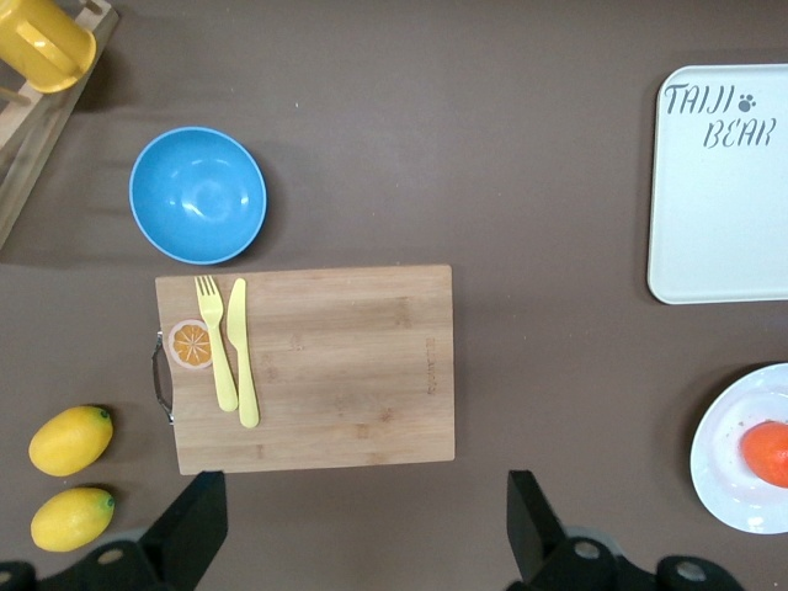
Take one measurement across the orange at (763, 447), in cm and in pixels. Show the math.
Real span ≈ 6.7 cm
Edges: (763, 422), (763, 479)
Span in pixels = 479 - 422 = 57 px
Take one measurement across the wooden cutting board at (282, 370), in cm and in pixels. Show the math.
Real span ≈ 32.2 cm
Edges: (171, 375), (452, 363)
Span in pixels = √((452 - 171)² + (375 - 363)²) = 281 px
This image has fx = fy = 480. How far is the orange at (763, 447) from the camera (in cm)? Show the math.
Depth = focal length · real span / span in pixels = 480 · 6.7 / 57 = 56.4 cm
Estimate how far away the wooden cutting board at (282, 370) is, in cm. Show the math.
Depth = focal length · real span / span in pixels = 480 · 32.2 / 281 = 55.0 cm
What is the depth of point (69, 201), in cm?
51.9
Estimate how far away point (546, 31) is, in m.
0.514
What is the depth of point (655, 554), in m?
0.625
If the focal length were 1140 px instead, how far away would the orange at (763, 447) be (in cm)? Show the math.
Depth = focal length · real span / span in pixels = 1140 · 6.7 / 57 = 134.0 cm
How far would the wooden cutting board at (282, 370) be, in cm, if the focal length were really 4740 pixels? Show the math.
Depth = focal length · real span / span in pixels = 4740 · 32.2 / 281 = 543.2 cm
